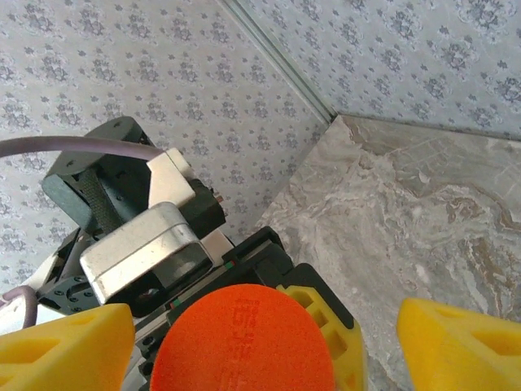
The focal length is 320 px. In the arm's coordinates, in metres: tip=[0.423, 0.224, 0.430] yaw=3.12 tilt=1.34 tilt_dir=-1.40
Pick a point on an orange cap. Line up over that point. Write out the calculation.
Orange cap: pixel (245, 338)
Going straight down, the gripper lands at: (265, 316)
Error right in the image ≈ -0.005 m
Error up in the image ≈ -0.006 m
Image right, in the arm's axes = (cos(yaw), sin(yaw)) = (cos(3.12), sin(3.12)) = (-1.000, 0.022)
Image up, in the arm's axes = (-sin(yaw), cos(yaw)) = (-0.022, -1.000)
Move = error right × image right + error up × image up = -0.005 × (-1.000, 0.022) + (-0.006) × (-0.022, -1.000) = (0.005, 0.006) m
Target = tip + move = (0.423, 0.224) + (0.005, 0.006) = (0.428, 0.230) m
Length of the move = √(0.005² + 0.006²) = 0.008 m
Lined up before the move (within 0.02 m)? 0.008 < 0.02, so yes
